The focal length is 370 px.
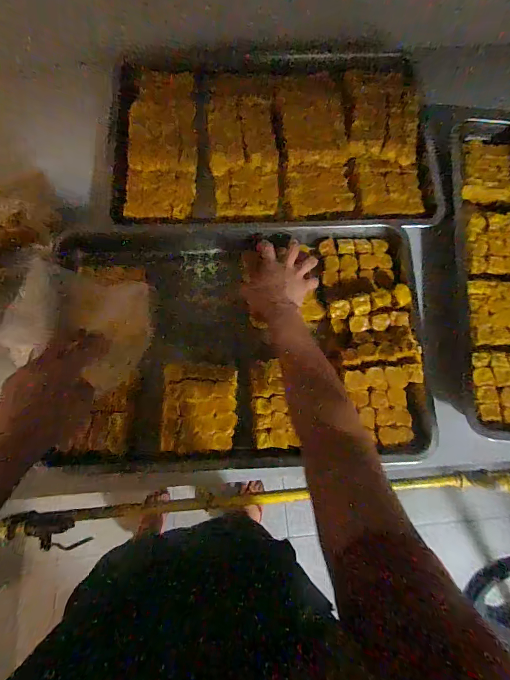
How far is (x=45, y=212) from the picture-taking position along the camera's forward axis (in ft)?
2.14

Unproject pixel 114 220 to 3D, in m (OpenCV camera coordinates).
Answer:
(-0.244, -0.208, 0.638)

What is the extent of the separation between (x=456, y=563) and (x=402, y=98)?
1.49 meters

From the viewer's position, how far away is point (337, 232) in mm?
634

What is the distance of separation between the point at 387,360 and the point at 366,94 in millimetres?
510

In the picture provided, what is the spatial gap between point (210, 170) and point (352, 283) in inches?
12.89

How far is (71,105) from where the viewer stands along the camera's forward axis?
729 mm

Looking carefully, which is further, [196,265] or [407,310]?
[196,265]

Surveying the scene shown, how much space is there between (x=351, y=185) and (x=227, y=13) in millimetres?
418

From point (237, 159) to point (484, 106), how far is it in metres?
0.48

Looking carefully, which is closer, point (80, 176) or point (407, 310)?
point (407, 310)

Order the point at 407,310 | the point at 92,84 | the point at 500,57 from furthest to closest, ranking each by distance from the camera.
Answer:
the point at 92,84, the point at 500,57, the point at 407,310

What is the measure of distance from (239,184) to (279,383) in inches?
14.41

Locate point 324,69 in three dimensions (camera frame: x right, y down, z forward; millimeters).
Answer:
(133, -517, 704)

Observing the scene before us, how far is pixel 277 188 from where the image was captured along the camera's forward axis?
659 millimetres

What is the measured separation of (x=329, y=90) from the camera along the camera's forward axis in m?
0.69

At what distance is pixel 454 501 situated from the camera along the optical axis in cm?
135.0

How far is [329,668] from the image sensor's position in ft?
1.36

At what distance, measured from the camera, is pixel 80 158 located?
765 mm

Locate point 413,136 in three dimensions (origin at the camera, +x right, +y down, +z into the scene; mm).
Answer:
(292, -373, 676)

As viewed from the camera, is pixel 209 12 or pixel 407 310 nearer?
pixel 407 310

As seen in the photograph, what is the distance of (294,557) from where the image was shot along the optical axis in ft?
1.62

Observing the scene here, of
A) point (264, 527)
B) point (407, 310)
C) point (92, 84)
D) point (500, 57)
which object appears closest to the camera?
point (264, 527)
